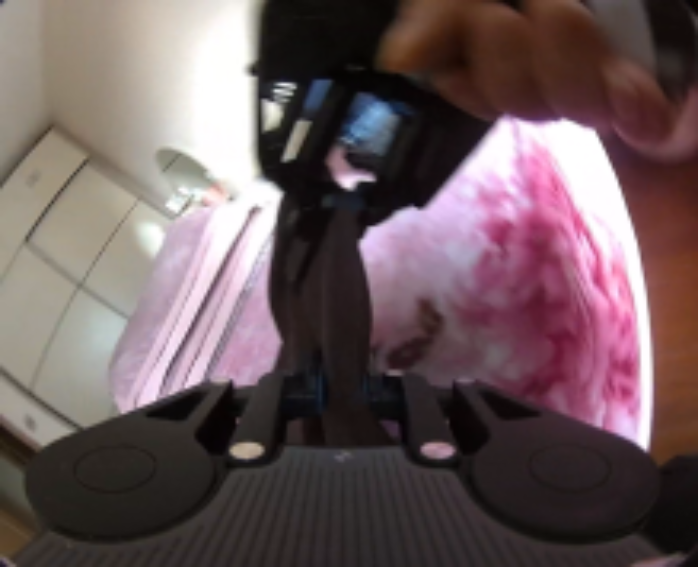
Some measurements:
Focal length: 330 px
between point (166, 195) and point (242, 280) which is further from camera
Point (166, 195) is further.

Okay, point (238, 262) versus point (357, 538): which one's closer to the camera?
That would be point (357, 538).

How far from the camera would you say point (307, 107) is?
Its depth is about 119 millimeters.

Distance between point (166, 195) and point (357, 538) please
Roughly 2719 millimeters in a straight line.

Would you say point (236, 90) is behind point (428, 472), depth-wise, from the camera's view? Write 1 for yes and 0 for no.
1

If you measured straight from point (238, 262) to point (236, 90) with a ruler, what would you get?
My estimate is 998 millimeters.

